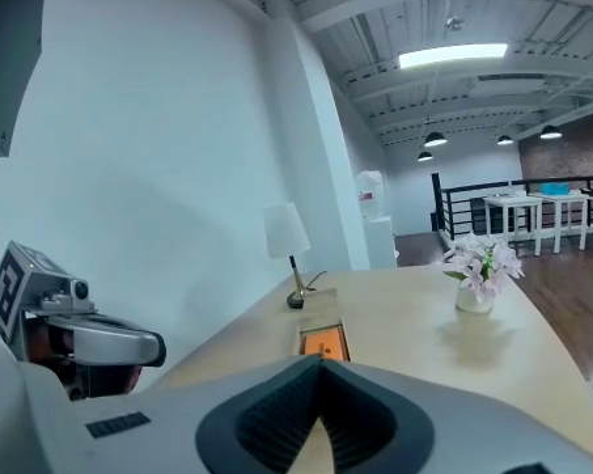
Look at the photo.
Locate a lamp with one point. 286,233
Can you see the box? Write 1 for yes and 0 for no. 1
Judging by depth only, is pixel 428,85 nearer to the viewer than the orange packet? Write 1 for yes and 0 for no. 0
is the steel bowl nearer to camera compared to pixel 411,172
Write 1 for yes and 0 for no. This photo doesn't show any steel bowl.
Can you see the flowers? Write 1 for yes and 0 for no. 1
